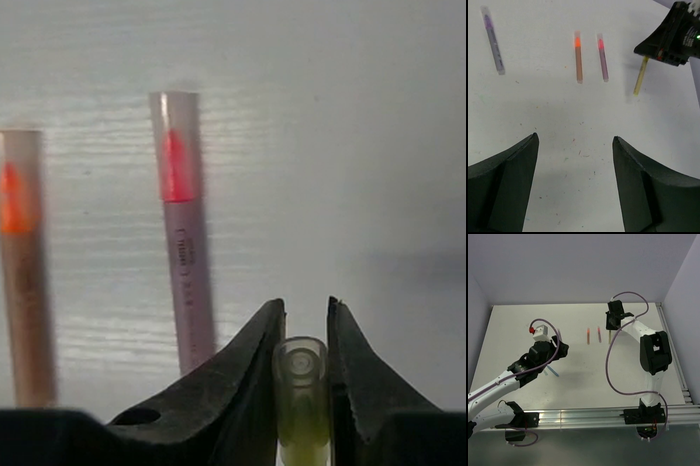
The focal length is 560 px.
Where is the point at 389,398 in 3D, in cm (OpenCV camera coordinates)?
(2.4, 2.5, 8.1)

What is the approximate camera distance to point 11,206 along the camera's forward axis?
0.225 meters

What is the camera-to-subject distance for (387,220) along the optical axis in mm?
196

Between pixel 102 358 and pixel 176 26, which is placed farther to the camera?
pixel 102 358

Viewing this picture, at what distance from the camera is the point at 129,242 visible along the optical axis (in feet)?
0.727

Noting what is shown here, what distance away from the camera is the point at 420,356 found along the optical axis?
0.664ft

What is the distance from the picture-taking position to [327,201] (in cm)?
20.0

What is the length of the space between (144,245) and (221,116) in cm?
5.8

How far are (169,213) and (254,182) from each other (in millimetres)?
34

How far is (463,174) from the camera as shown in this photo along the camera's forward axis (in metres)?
0.186

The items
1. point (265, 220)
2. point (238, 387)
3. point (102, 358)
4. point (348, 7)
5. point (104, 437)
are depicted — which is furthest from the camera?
point (102, 358)

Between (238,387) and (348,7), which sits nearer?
(238,387)

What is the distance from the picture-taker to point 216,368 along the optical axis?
0.099 metres

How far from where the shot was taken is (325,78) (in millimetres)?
192

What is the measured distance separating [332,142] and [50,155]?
107 millimetres

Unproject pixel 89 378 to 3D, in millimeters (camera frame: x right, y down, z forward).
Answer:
(-58, 60, 237)

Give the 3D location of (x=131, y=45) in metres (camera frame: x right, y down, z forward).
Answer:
(-0.035, -0.067, 0.207)

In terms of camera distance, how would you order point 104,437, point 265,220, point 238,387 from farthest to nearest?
point 265,220
point 238,387
point 104,437

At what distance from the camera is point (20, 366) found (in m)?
0.241

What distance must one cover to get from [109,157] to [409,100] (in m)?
0.112

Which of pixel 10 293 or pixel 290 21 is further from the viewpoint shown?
pixel 10 293

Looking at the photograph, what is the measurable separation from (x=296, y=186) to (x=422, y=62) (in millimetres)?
62

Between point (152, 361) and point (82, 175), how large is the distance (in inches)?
3.05
